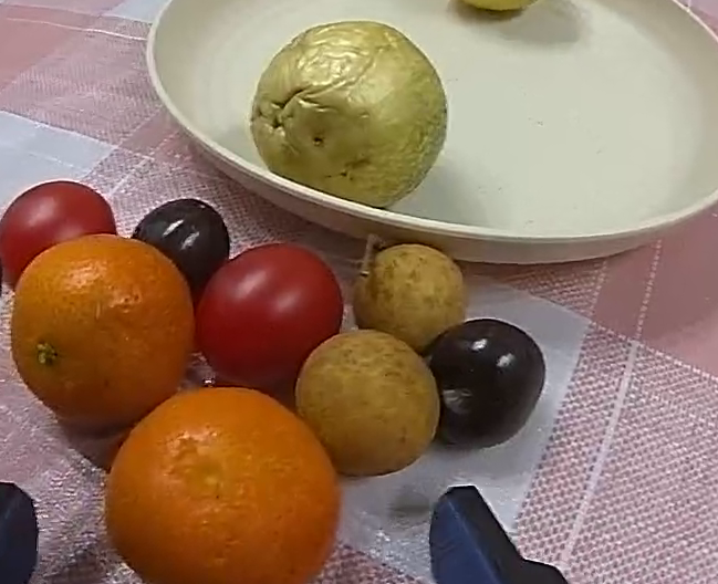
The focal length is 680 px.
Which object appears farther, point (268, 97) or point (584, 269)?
point (584, 269)

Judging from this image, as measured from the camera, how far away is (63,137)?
20.6cm

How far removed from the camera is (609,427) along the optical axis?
0.143m

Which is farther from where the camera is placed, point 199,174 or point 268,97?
point 199,174

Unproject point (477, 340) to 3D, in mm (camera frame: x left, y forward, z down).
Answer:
(-23, 130, 9)

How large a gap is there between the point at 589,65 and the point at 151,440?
0.206m

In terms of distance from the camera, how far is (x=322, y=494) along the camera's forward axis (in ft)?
0.352

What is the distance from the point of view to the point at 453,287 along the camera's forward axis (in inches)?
5.41

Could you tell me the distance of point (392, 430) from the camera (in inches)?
4.65

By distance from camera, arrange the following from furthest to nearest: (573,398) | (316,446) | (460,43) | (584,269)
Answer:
(460,43) > (584,269) > (573,398) > (316,446)

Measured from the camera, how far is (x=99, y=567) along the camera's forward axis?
0.387ft

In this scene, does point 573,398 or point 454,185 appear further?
point 454,185

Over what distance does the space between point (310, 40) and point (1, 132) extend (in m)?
0.128

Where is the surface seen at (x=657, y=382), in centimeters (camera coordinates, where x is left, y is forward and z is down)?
(-7.2, 15.1, 2.0)

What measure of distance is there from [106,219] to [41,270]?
0.035 m

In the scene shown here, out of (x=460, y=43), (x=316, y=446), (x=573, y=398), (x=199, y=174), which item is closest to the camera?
(x=316, y=446)

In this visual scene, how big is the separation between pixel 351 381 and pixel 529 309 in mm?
63

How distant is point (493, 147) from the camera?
0.199m

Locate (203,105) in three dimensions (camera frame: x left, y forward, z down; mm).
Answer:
(47, 201, -58)

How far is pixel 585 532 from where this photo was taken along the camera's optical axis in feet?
0.417

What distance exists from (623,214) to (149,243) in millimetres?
127

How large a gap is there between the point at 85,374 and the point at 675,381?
132mm

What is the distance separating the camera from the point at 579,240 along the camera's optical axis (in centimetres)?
14.1
